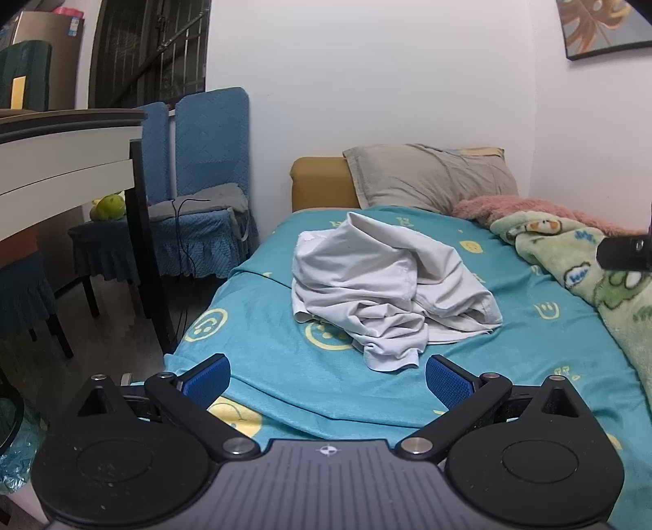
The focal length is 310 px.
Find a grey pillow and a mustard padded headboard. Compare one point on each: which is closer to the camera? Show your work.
Grey pillow: pixel (431, 179), depth ≈ 98.1 cm
Mustard padded headboard: pixel (318, 183), depth ≈ 108.6 cm
Compare the depths: 98.1 < 108.6
Answer: grey pillow
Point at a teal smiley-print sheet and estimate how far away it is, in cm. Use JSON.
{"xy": [268, 354], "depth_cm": 32.8}
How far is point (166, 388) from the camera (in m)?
0.08
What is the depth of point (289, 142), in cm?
117.1
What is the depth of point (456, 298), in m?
0.36
